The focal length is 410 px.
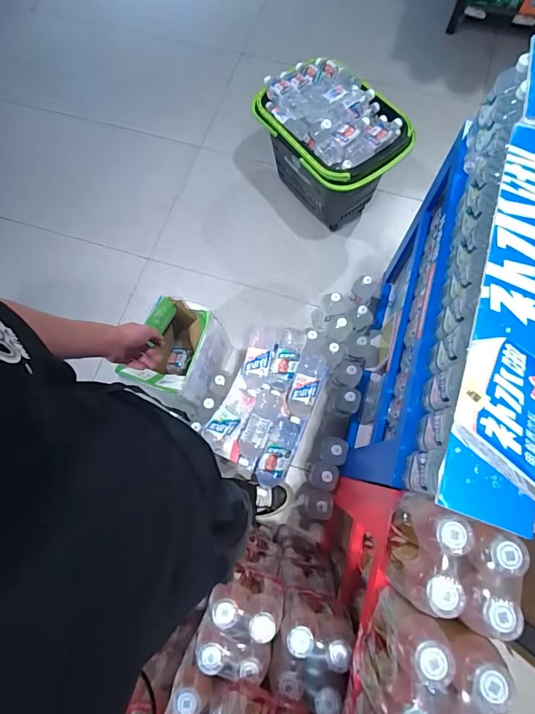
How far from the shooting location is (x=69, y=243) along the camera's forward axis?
5.525 feet

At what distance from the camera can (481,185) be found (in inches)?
26.92

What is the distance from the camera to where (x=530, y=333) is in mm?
538

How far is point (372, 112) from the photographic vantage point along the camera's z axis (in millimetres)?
1276

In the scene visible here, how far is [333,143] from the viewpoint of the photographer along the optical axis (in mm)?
1207

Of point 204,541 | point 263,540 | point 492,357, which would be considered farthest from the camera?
point 263,540

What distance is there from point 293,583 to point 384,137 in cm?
122.7

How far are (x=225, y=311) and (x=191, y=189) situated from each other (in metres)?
0.627

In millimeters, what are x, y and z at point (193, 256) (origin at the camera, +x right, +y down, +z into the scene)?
(-315, -445, 1723)

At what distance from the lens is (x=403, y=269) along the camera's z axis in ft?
4.595

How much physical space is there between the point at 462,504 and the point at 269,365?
0.811 meters

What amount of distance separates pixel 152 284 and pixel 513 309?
1.385m

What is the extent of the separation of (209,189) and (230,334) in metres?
0.705

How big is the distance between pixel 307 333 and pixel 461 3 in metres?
1.813

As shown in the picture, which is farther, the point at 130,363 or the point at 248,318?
the point at 248,318

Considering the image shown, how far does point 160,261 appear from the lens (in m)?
1.698

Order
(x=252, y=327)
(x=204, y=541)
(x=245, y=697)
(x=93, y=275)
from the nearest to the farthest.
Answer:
(x=204, y=541)
(x=245, y=697)
(x=252, y=327)
(x=93, y=275)

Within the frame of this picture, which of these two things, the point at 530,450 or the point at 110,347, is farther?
the point at 110,347

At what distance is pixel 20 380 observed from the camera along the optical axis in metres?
0.285

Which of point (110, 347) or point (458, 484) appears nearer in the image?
point (458, 484)

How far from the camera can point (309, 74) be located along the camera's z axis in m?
1.293

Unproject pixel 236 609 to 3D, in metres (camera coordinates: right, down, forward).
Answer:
(-0.052, 0.408, 0.723)

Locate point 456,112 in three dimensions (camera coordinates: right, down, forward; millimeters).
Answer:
(824, -1079, 1683)
